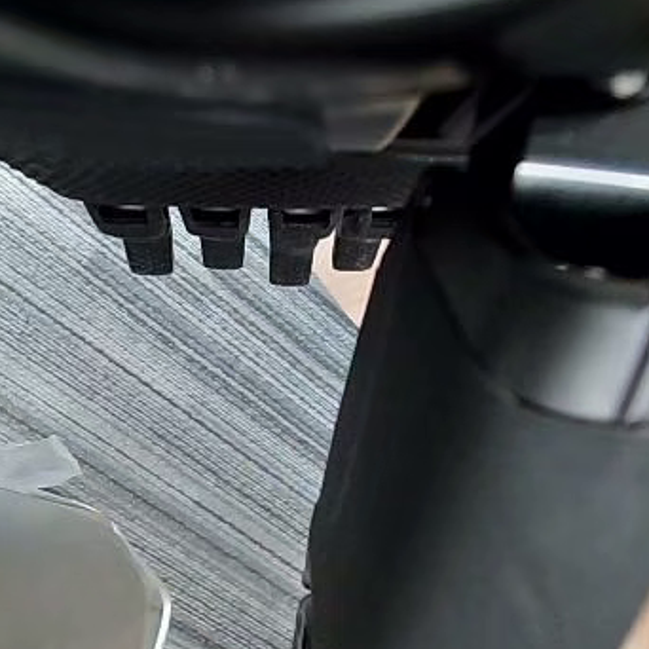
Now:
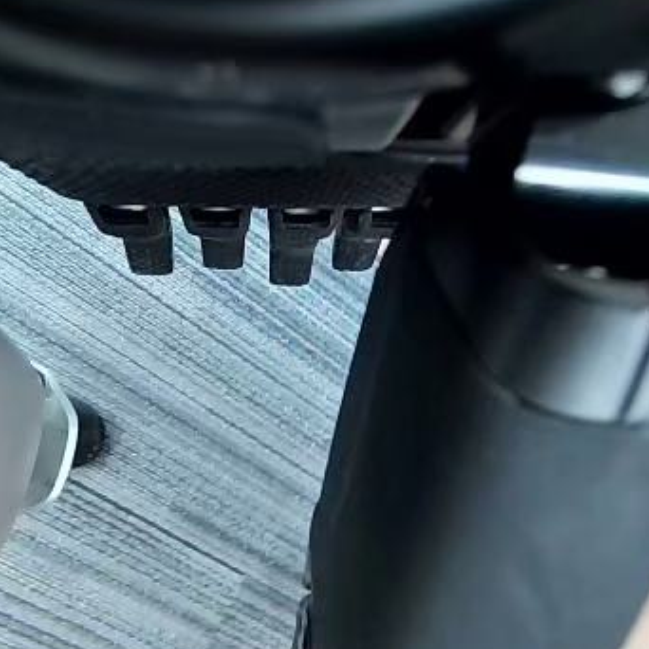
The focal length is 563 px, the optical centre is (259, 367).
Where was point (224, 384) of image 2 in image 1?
[214, 475]
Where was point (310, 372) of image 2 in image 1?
[299, 461]
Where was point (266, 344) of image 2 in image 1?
[259, 434]
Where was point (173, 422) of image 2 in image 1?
[159, 516]
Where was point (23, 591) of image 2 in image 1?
out of view
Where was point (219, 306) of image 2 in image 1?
[210, 393]
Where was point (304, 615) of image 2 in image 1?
on the gripper
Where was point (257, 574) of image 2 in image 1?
out of view
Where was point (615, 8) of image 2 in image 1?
on the gripper
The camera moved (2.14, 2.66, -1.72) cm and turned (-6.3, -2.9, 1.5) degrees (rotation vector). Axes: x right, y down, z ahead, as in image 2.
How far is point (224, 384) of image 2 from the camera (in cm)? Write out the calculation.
Match in image 1: (214, 475)
Lens distortion: small
Without the rotation = (214, 475) rotated by (6.3, 2.9, -1.5) degrees = (245, 412)
Shift in y = 412 - 384 = 28 px
Pixels from centre = 412 - 367 = 45 px
Depth = (focal length · move down - pixels from centre · move ahead) / shift = (563 · 2.66 - 45 · (-1.72)) / 28 = (1497.58 - (-77.4)) / 28 = 1574.98 / 28 = 56.2 cm
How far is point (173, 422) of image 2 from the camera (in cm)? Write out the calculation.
Match in image 1: (159, 516)
Lens distortion: small
Without the rotation = (159, 516) rotated by (6.3, 2.9, -1.5) degrees = (193, 453)
Shift in y = 453 - 422 = 31 px
Pixels from centre = 453 - 367 = 86 px
Depth = (focal length · move down - pixels from centre · move ahead) / shift = (563 · 2.66 - 86 · (-1.72)) / 31 = (1497.58 - (-147.92)) / 31 = 1645.5 / 31 = 53.1 cm
